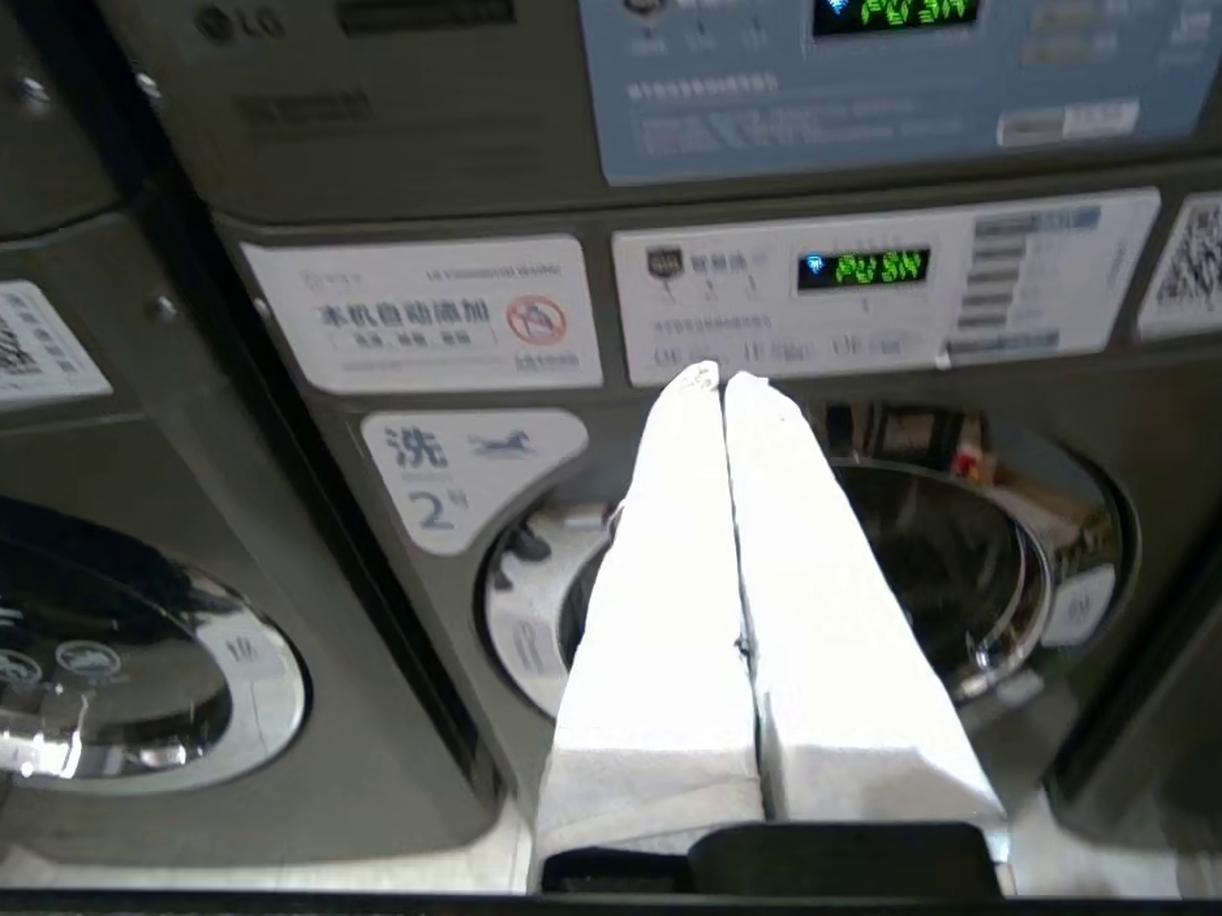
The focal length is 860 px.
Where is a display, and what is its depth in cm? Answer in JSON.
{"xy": [859, 269], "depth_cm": 45.8}
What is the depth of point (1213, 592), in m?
0.745
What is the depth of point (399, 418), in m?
0.549
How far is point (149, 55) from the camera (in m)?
0.389
